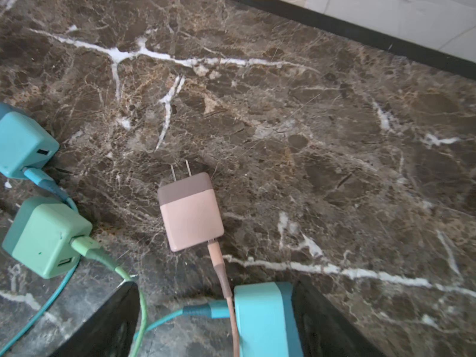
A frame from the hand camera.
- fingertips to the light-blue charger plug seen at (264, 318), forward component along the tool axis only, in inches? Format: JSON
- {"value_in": 0.7}
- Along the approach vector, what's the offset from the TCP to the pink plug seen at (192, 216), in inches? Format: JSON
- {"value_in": 2.2}
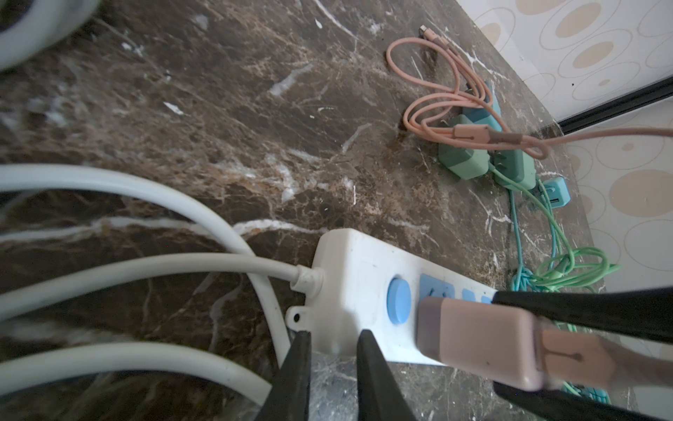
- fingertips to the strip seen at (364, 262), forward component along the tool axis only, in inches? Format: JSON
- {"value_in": 1.0}
